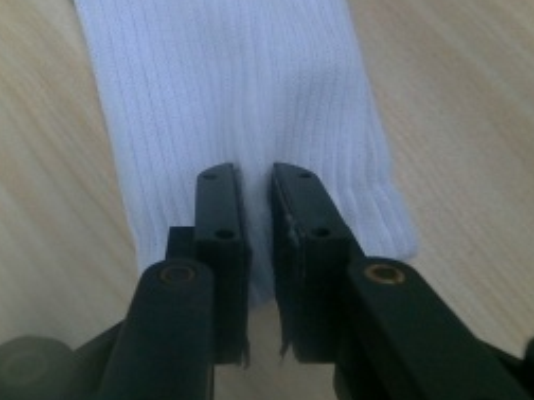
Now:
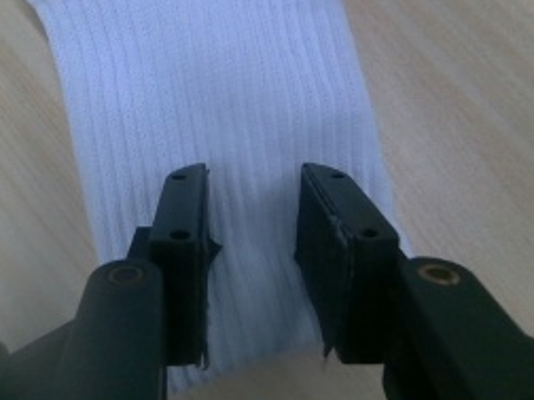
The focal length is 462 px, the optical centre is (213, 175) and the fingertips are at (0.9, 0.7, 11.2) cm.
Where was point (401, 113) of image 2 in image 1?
[414, 84]
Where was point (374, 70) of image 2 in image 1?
[388, 45]
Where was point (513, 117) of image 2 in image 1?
[521, 86]
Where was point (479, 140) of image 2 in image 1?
[490, 108]
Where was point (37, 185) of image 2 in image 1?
[79, 152]
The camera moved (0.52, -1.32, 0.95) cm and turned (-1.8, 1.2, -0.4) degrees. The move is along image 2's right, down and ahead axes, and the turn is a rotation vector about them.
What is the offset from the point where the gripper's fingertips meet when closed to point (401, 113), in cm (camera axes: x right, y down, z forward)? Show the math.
Match in image 1: (414, 84)
Lens distortion: small
With the camera's turn undone = (414, 84) rotated by (1.8, -1.2, 0.4) degrees = (405, 71)
Shift in y = 71 - 113 = -42 px
Pixels from centre = 71 - 175 = -104 px
Depth = (focal length × move down - pixels from centre × move ahead) / shift = (462 × (-1.32) - (-104) × 0.95) / (-42) = (-609.84 - (-98.8)) / (-42) = -511.04 / (-42) = 12.2 cm
Right of the camera = (x - centre x) × depth / focal length = (401 - 213) × 12.2 / 462 = 5.0 cm
Down from the camera = (y - centre y) × depth / focal length = (113 - 175) × 12.2 / 462 = -1.6 cm
Offset = (right, down, depth) - fingertips = (5.0, -1.6, 12.2) - (0.9, 0.7, 11.2) = (4.1, -2.3, 1.0) cm
Is that point where the fingertips would close? no
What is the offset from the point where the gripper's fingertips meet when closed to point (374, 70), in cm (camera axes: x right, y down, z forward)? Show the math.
Match in image 1: (388, 45)
Lens distortion: small
With the camera's turn undone = (388, 45) rotated by (1.8, -1.2, 0.4) degrees = (380, 31)
Shift in y = 31 - 70 = -39 px
Pixels from centre = 31 - 175 = -144 px
Depth = (focal length × move down - pixels from centre × move ahead) / shift = (462 × (-1.32) - (-144) × 0.95) / (-39) = (-609.84 - (-136.8)) / (-39) = -473.04 / (-39) = 12.1 cm
Right of the camera = (x - centre x) × depth / focal length = (374 - 213) × 12.1 / 462 = 4.2 cm
Down from the camera = (y - centre y) × depth / focal length = (70 - 175) × 12.1 / 462 = -2.8 cm
Offset = (right, down, depth) - fingertips = (4.2, -2.8, 12.1) - (0.9, 0.7, 11.2) = (3.3, -3.5, 0.9) cm
Is that point where the fingertips would close? no
